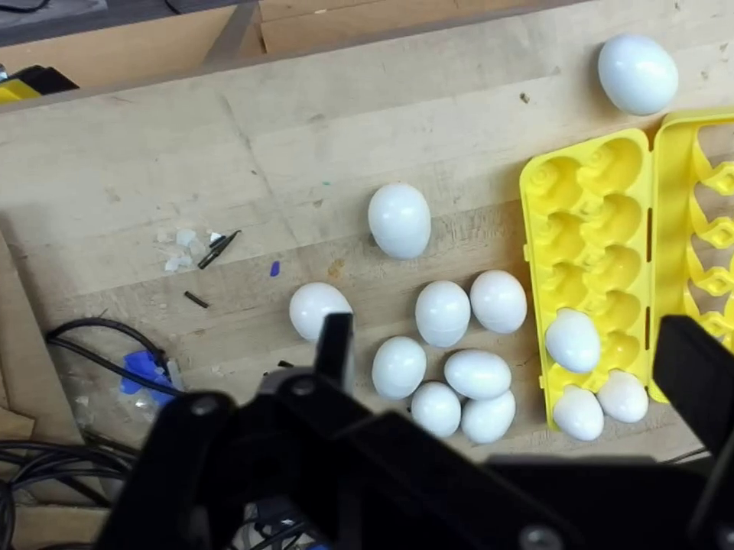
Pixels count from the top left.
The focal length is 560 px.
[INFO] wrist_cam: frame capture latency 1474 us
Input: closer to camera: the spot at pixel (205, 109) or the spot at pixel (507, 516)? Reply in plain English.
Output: The spot at pixel (507, 516) is in front.
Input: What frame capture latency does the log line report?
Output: 1474 us
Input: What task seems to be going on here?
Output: White eggs seem to be getting packed into a yellow egg carton.
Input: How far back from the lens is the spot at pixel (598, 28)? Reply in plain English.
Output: 384 mm, roughly.
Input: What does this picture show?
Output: A black robot gripper is over a wooden work surface with white eggs scattered about, an open yellow egg carton on the right, and black cables on the left.
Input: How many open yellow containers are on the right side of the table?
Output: Just one
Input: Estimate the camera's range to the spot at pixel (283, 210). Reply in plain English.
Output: Looks like 424 mm.
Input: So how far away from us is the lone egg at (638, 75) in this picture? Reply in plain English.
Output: Its depth is about 375 mm.
